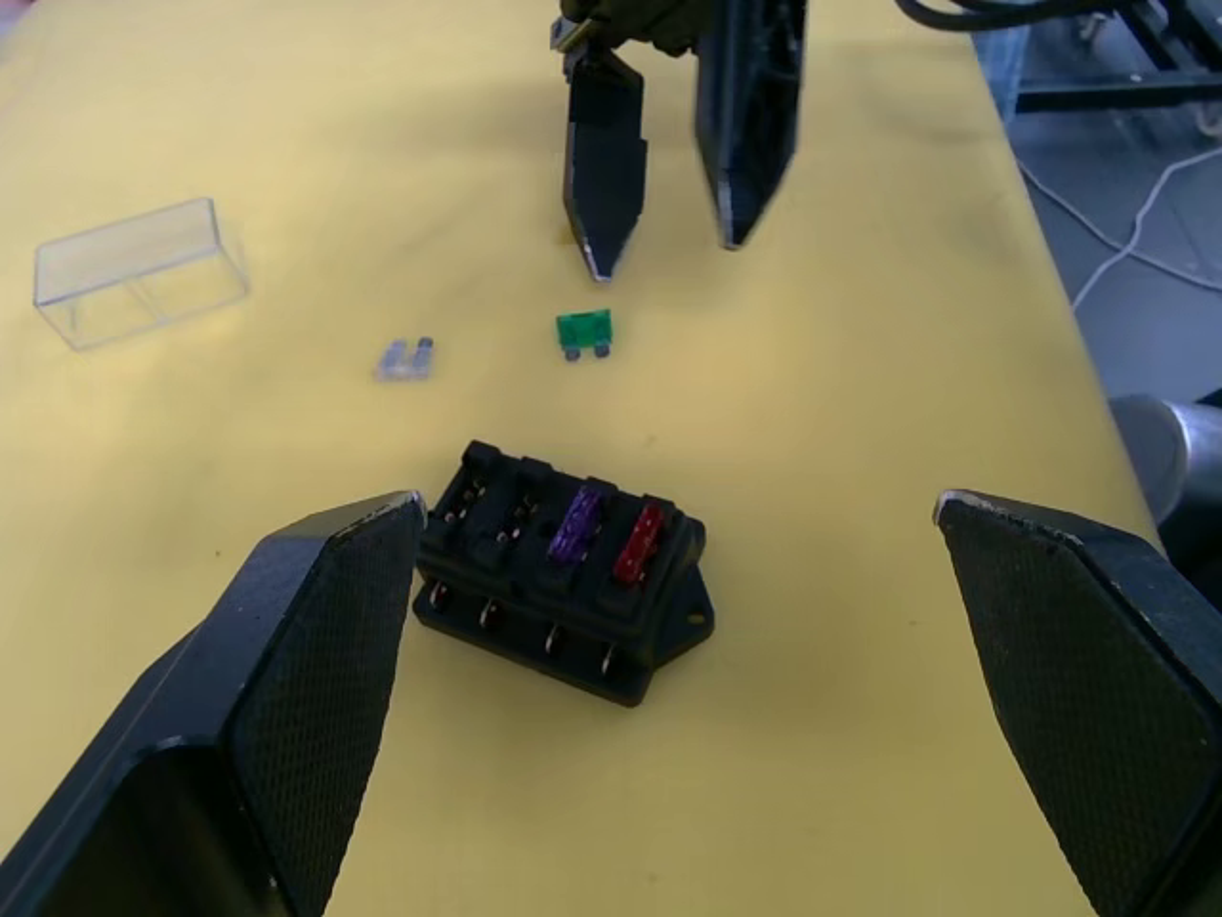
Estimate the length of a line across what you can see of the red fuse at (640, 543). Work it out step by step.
True size ≈ 2.0 cm
Opposite edges: (622, 583), (658, 507)
Size in pixels = sqrt((658 - 622)^2 + (583 - 507)^2) = 84 px
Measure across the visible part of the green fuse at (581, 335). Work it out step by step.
True size ≈ 1.7 cm
Opposite edges: (560, 338), (611, 332)
Size in pixels = sqrt((611 - 560)^2 + (338 - 332)^2) = 51 px
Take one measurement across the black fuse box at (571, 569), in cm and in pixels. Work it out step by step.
True size ≈ 4.8 cm
Opposite edges: (533, 667), (605, 482)
Size in pixels = sqrt((605 - 533)^2 + (667 - 482)^2) = 199 px
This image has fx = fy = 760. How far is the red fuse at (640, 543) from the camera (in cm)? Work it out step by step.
Depth = focal length * true size / size in pixels = 760 * 2.0 / 84 = 18.1 cm
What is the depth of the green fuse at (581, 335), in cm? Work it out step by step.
Depth = focal length * true size / size in pixels = 760 * 1.7 / 51 = 25.3 cm
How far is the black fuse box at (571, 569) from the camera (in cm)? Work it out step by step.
Depth = focal length * true size / size in pixels = 760 * 4.8 / 199 = 18.3 cm
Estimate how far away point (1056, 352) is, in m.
0.23
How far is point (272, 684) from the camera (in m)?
0.06
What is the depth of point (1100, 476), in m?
0.21
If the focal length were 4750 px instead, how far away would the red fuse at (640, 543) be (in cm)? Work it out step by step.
Depth = focal length * true size / size in pixels = 4750 * 2.0 / 84 = 113.1 cm
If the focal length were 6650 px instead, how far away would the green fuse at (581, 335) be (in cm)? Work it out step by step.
Depth = focal length * true size / size in pixels = 6650 * 1.7 / 51 = 221.7 cm
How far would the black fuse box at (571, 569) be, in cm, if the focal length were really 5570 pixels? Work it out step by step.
Depth = focal length * true size / size in pixels = 5570 * 4.8 / 199 = 134.4 cm
